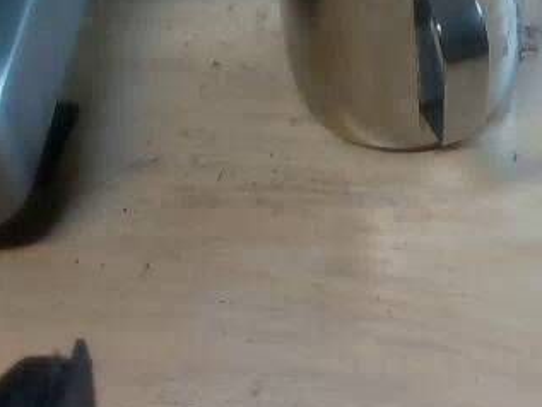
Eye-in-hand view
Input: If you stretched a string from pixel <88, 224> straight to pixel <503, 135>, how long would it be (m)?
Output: 0.141 m
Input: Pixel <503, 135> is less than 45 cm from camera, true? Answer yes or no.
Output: yes
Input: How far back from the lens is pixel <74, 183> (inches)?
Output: 14.2 in
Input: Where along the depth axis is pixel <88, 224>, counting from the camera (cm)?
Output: 34.9 cm
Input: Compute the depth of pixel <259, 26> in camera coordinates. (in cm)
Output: 39.2 cm
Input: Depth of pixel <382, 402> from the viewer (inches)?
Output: 11.6 in
